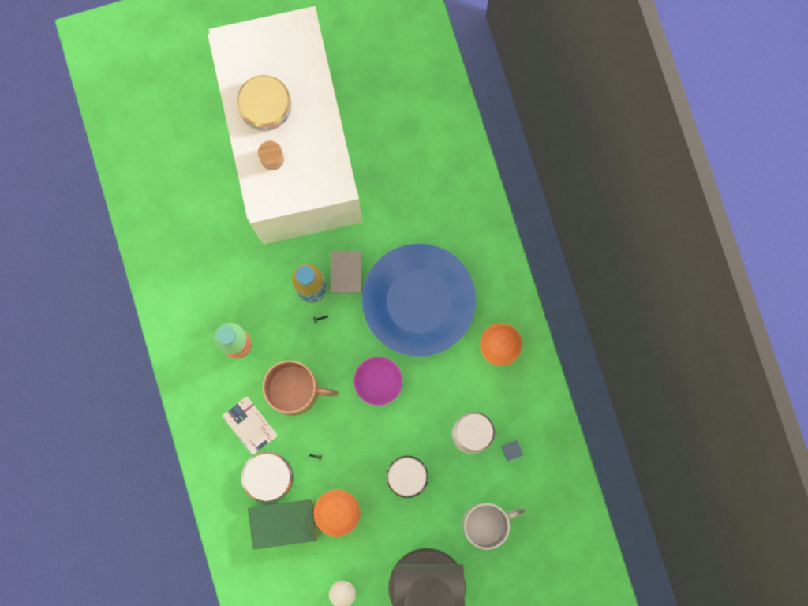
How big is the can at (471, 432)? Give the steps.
Actual span ≈ 6.8 cm
Edges: (452, 432), (494, 432)
Span in pixels = 494 - 452 = 42 px
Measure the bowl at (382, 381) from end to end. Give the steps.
Actual span ≈ 8.2 cm
Edges: (353, 381), (402, 381)
Span in pixels = 402 - 353 = 49 px
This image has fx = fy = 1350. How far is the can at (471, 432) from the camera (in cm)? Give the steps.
Distance from the camera = focal length · actual span / span in pixels = 1350 · 6.8 / 42 = 218.6 cm
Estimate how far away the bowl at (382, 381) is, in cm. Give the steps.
Distance from the camera = focal length · actual span / span in pixels = 1350 · 8.2 / 49 = 225.9 cm
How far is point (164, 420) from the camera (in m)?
3.01
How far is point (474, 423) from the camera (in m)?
2.18
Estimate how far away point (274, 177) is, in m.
2.16
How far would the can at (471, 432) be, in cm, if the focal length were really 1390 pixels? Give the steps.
Distance from the camera = focal length · actual span / span in pixels = 1390 · 6.8 / 42 = 225.0 cm
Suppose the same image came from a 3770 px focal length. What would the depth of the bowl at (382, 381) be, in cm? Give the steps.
Distance from the camera = focal length · actual span / span in pixels = 3770 · 8.2 / 49 = 630.9 cm
